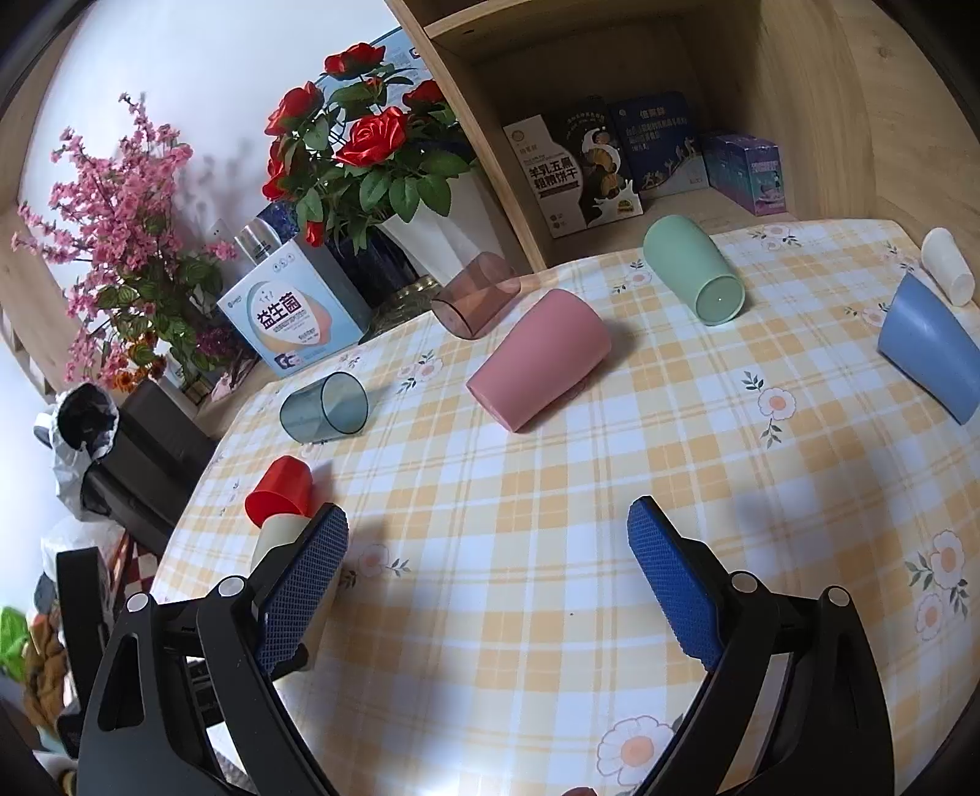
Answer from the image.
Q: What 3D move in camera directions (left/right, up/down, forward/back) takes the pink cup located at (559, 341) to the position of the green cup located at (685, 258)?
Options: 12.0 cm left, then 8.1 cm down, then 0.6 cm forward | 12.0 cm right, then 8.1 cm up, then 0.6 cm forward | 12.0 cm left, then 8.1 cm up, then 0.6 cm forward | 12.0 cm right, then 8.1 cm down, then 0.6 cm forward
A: 12.0 cm right, then 8.1 cm up, then 0.6 cm forward
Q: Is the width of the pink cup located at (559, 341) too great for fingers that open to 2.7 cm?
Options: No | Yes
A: Yes
